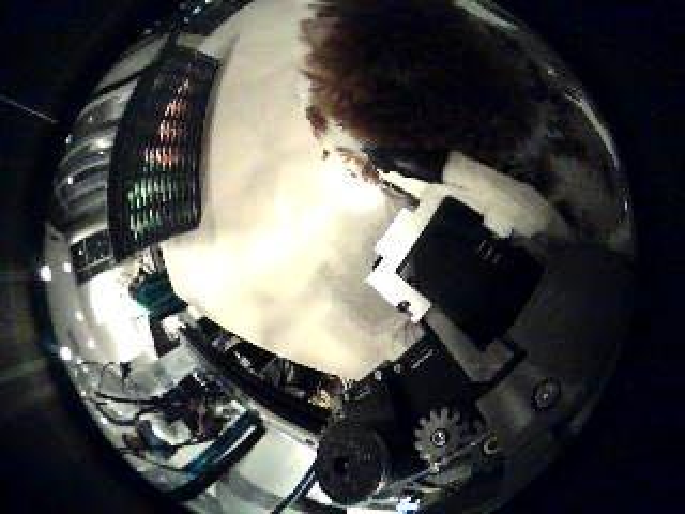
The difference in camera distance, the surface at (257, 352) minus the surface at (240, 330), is 1.7 inches.
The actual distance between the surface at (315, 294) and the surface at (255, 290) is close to 3.3 inches.
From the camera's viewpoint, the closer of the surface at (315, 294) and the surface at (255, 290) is the surface at (315, 294).
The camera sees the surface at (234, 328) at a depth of 9.3 inches.
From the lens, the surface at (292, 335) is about 6.6 inches away.
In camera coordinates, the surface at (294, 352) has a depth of 7.0 inches.
